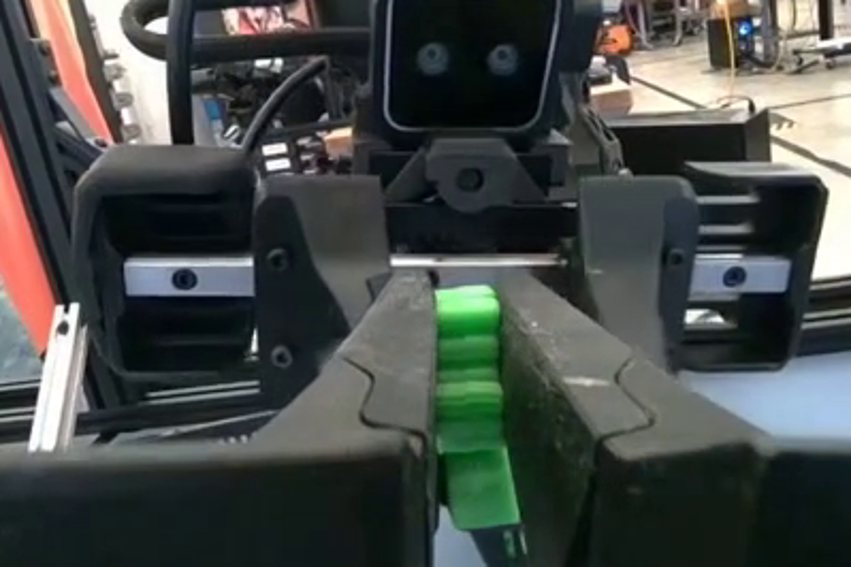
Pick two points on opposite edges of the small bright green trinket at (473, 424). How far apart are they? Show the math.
Actual span ≈ 3.5 cm
Opposite edges: (460, 287), (483, 527)
Span in pixels = sqrt((483 - 460)^2 + (527 - 287)^2) = 241 px
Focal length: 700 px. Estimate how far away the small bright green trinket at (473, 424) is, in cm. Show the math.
Depth = focal length * actual span / span in pixels = 700 * 3.5 / 241 = 10.2 cm
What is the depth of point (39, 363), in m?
2.340
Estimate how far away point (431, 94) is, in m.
0.185
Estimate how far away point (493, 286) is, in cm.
10.0
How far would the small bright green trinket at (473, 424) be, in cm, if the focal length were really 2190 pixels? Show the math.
Depth = focal length * actual span / span in pixels = 2190 * 3.5 / 241 = 31.8 cm
